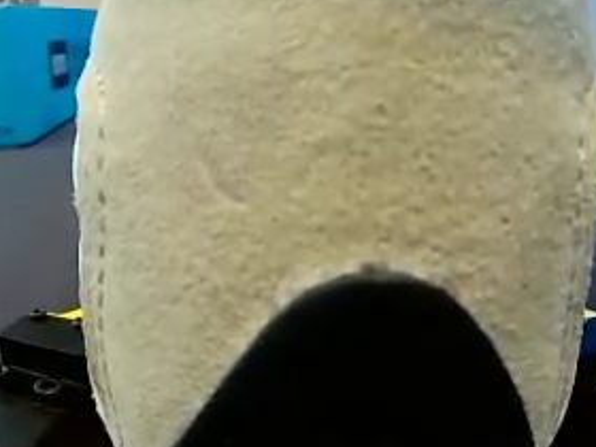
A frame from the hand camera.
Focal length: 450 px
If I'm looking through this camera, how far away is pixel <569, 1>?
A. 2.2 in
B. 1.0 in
A
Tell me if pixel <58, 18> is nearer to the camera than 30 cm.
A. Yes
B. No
B
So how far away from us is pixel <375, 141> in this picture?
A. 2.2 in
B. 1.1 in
A
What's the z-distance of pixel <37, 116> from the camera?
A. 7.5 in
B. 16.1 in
B
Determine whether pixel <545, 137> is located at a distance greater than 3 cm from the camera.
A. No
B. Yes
B
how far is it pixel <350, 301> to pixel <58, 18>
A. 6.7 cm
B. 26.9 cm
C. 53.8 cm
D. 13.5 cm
C
